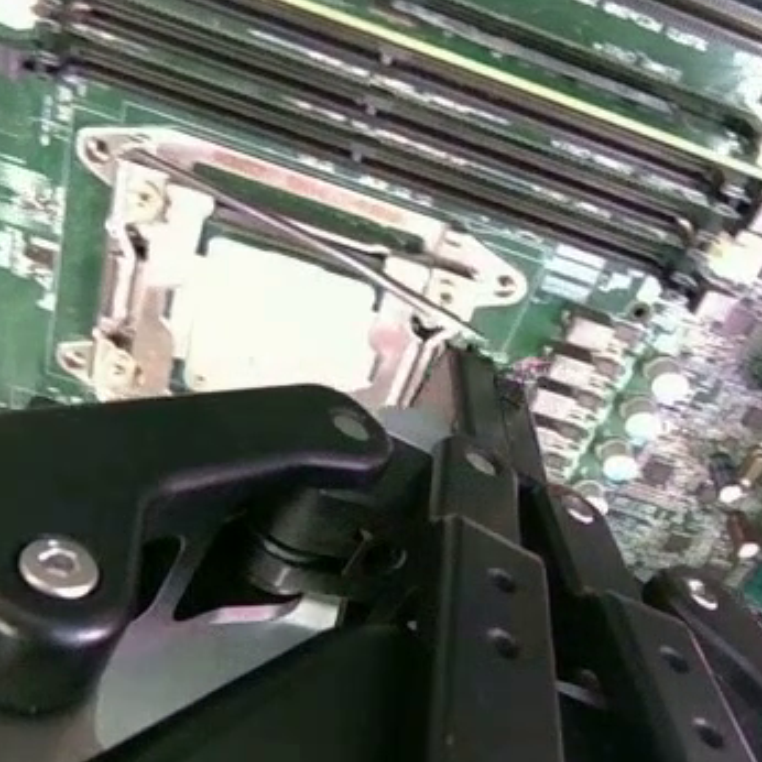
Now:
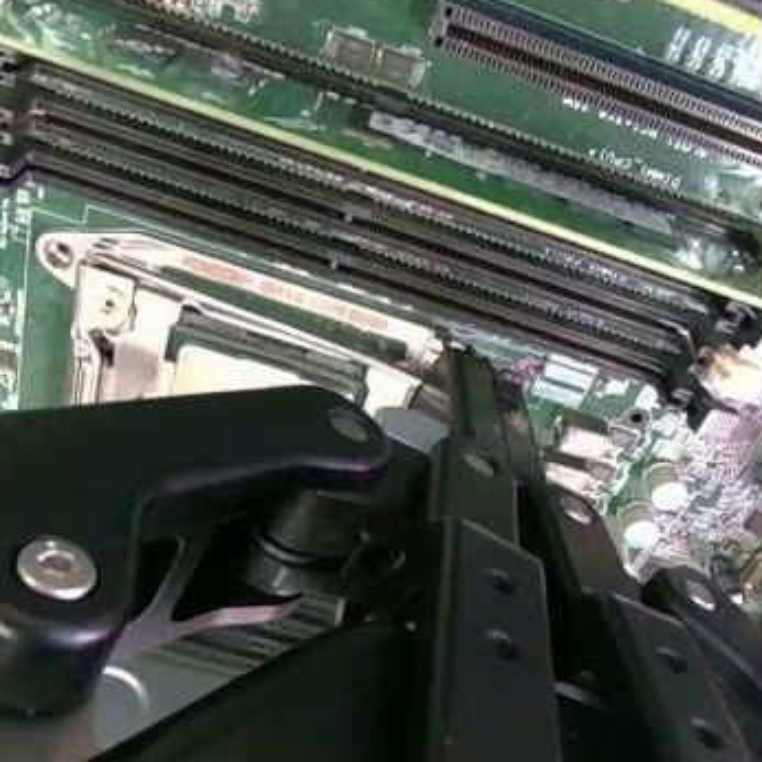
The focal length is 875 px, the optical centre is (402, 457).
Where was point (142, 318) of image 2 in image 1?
[175, 211]
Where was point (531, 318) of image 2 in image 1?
[541, 209]
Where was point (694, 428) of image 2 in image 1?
[693, 312]
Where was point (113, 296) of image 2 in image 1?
[148, 190]
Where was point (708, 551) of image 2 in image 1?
[707, 449]
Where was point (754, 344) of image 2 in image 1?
[748, 226]
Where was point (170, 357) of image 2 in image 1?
[201, 251]
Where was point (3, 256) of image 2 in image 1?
[44, 153]
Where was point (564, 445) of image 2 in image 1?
[571, 337]
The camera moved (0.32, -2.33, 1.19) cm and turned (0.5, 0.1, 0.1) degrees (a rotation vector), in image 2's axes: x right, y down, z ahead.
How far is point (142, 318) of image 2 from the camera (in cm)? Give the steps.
Match in image 1: (175, 211)
Lens distortion: small
Without the rotation = (175, 211) rotated by (-0.5, -0.1, -0.1) degrees = (173, 220)
Parallax in y = 220 - 318 = -98 px
Pixels from centre = 220 - 457 = -237 px
Depth = (focal length * move down - pixels from centre * move ahead) / parallax = (875 * (-2.33) - (-237) * 1.19) / (-98) = (-2038.75 - (-282.03)) / (-98) = -1756.72 / (-98) = 17.9 cm
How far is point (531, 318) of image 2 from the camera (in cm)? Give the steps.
Match in image 1: (541, 209)
Lens distortion: small
Without the rotation = (541, 209) rotated by (-0.5, -0.1, -0.1) degrees = (539, 217)
Parallax in y = 217 - 318 = -101 px
Pixels from centre = 217 - 457 = -240 px
Depth = (focal length * move down - pixels from centre * move ahead) / parallax = (875 * (-2.33) - (-240) * 1.19) / (-101) = (-2038.75 - (-285.6)) / (-101) = -1753.15 / (-101) = 17.4 cm
